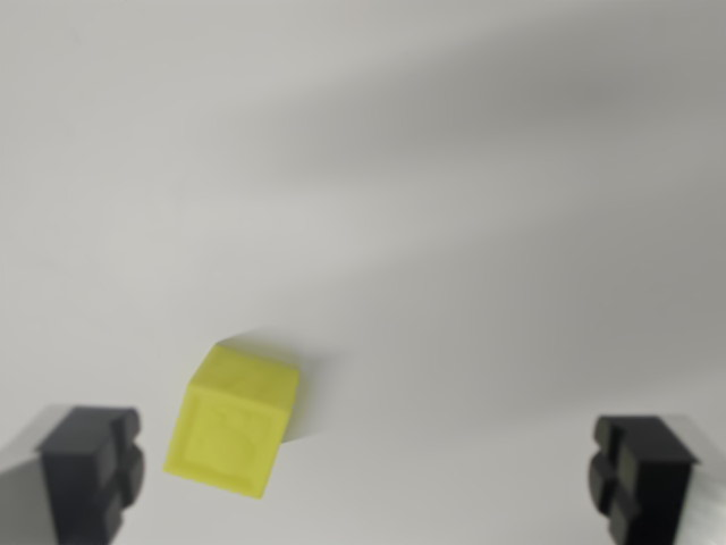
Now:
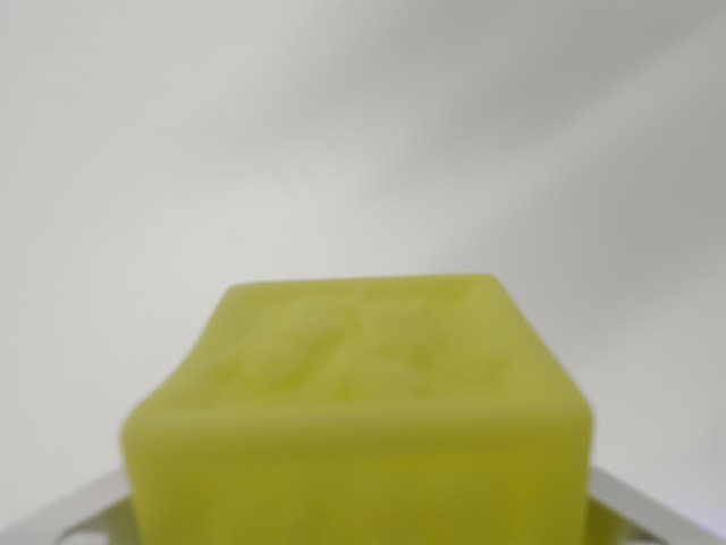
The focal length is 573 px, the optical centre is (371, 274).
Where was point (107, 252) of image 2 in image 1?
out of view
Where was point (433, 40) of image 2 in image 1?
[346, 280]
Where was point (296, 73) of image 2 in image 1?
[206, 262]
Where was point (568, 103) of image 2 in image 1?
[450, 377]
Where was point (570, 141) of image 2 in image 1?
[441, 408]
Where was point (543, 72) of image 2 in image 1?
[437, 343]
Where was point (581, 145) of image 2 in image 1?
[450, 416]
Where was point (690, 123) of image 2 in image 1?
[551, 430]
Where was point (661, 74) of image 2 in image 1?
[539, 381]
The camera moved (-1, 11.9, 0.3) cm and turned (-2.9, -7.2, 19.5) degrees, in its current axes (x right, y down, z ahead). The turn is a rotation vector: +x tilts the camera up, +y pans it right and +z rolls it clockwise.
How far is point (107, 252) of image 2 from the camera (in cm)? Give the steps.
Match in image 1: out of view, so can't triangulate
Estimated depth ≈ 37.3 cm
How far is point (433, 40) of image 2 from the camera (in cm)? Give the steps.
Match in image 1: (346, 280)
Lens distortion: small
Without the rotation = (346, 280) rotated by (2.9, 7.2, -19.5) degrees = (415, 247)
Disparity in y = 247 - 40 = 207 px
Pixels from centre = 247 - 274 = -27 px
Depth = (focal length × move down - pixels from centre × move ahead) / disparity = (573 × 11.9 - (-27) × 0.3) / 207 = (6818.7 - (-8.1)) / 207 = 6826.8 / 207 = 33.0 cm
